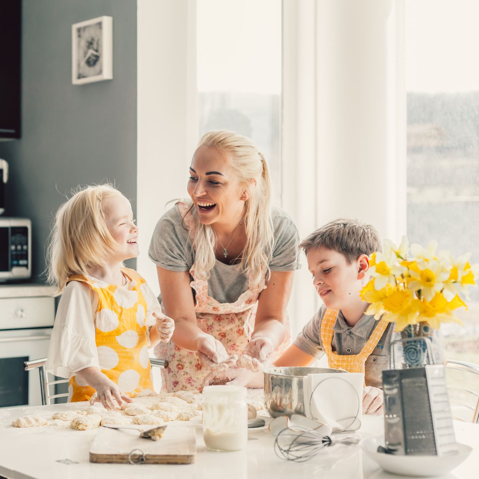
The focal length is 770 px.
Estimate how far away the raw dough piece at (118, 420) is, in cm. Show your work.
Edge pixels: (101, 420), (132, 419)
Physical span ≈ 5.8 cm
Span in pixels = √((132 − 101)² + (420 − 419)²) = 31 px
Depth = focal length × physical span / span in pixels = 770 × 5.8 / 31 = 144.1 cm
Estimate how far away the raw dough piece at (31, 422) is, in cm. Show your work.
Edge pixels: (11, 423), (45, 419)
Physical span ≈ 6.4 cm
Span in pixels = √((45 − 11)² + (423 − 419)²) = 34 px
Depth = focal length × physical span / span in pixels = 770 × 6.4 / 34 = 144.9 cm
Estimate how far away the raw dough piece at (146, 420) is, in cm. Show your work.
Edge pixels: (132, 420), (163, 420)
Physical span ≈ 5.7 cm
Span in pixels = 163 − 132 = 31 px
Depth = focal length × physical span / span in pixels = 770 × 5.7 / 31 = 141.6 cm
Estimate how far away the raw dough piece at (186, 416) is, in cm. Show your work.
Edge pixels: (176, 416), (199, 414)
Physical span ≈ 4.4 cm
Span in pixels = √((199 − 176)² + (416 − 414)²) = 23 px
Depth = focal length × physical span / span in pixels = 770 × 4.4 / 23 = 147.3 cm
